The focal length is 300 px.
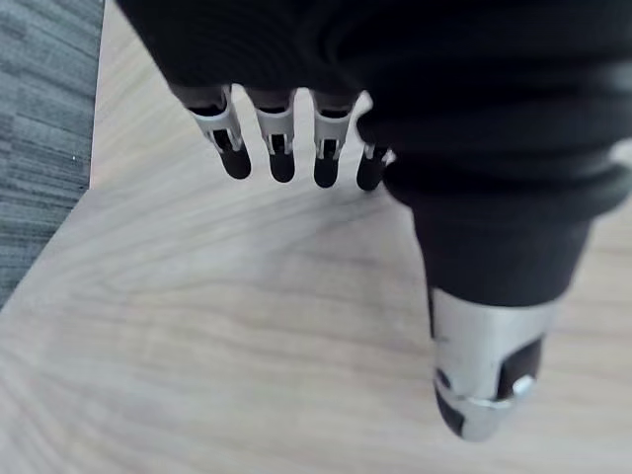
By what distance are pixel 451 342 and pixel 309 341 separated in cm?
11.6

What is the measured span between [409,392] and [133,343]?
0.820ft

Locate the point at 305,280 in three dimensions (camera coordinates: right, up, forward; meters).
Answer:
(-0.012, -0.023, 0.187)

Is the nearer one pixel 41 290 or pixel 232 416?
pixel 232 416

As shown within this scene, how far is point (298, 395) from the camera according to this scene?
160 millimetres

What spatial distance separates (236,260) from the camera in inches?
9.11

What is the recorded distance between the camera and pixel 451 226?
5.1 centimetres

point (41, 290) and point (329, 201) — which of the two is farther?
point (41, 290)

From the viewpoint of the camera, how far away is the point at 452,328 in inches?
2.44

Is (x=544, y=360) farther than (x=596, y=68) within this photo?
Yes

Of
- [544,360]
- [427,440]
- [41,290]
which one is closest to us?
[544,360]

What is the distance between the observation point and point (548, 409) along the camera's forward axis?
0.316 feet

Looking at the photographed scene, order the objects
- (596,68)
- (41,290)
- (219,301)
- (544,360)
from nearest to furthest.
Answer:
(596,68)
(544,360)
(219,301)
(41,290)

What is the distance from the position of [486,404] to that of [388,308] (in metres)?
0.083

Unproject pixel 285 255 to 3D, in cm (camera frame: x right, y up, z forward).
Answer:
(-2.6, -0.8, 20.3)

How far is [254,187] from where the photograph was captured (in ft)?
0.810

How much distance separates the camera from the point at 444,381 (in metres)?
0.071

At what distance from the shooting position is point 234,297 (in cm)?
21.1

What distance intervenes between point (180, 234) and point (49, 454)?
230 millimetres

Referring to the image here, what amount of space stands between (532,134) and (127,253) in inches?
15.34

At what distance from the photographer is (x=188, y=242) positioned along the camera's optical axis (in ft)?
0.908

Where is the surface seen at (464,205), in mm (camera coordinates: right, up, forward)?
(22, 6, 47)

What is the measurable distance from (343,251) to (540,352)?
0.122 meters
